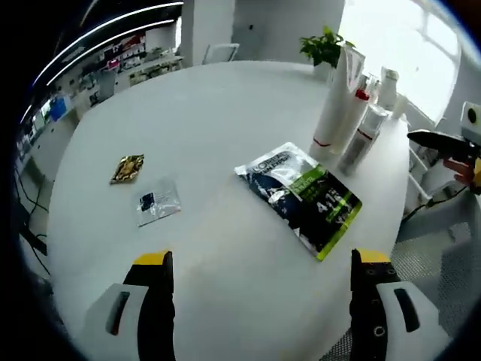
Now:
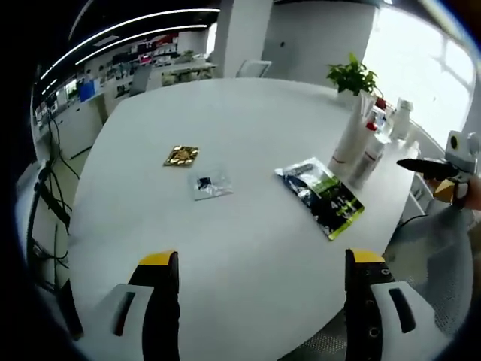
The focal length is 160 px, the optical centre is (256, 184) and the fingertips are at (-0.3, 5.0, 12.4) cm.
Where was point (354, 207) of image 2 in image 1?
[349, 204]
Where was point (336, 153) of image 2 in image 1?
[317, 134]
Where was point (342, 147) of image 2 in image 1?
[325, 126]
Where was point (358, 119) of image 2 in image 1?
[343, 87]
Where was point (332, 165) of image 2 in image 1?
[314, 150]
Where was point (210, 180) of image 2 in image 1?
[153, 197]
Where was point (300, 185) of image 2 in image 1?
[271, 185]
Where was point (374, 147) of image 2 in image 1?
[370, 121]
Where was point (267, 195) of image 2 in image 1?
[225, 206]
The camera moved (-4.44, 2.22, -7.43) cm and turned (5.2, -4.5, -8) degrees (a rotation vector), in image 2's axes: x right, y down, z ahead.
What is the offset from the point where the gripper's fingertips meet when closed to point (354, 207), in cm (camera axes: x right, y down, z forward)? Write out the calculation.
Match in image 1: (349, 204)
Lens distortion: large, but it mostly cancels out here
With the camera's turn undone = (349, 204) rotated by (-5.2, 4.5, 8) degrees = (364, 235)
Parallax in y = 235 - 207 = 28 px
Pixels from centre = 235 - 184 = 51 px
Depth = (focal length * move down - pixels from centre * move ahead) / parallax = (160 * 2.22 - 51 * (-7.43)) / 28 = (355.2 - (-378.93)) / 28 = 734.13 / 28 = 26.2 cm
Right of the camera: about 18.8 cm
Down from the camera: about 4.3 cm
Offset = (right, down, depth) - fingertips = (18.8, 4.3, 26.2) - (-0.3, 5.0, 12.4) = (19.1, -0.7, 13.8) cm
Between the fingers? no
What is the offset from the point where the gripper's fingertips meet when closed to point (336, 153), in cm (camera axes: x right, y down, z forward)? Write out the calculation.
Match in image 1: (317, 134)
Lens distortion: small
With the camera's turn undone = (317, 134) rotated by (-5.2, 4.5, 8) degrees = (336, 158)
Parallax in y = 158 - 153 = 5 px, too small to triangulate
Depth: about 29.3 cm
Right of the camera: about 16.4 cm
Down from the camera: about -6.5 cm
Offset = (right, down, depth) - fingertips = (16.4, -6.5, 29.3) - (-0.3, 5.0, 12.4) = (16.7, -11.5, 16.9) cm
Between the fingers? no
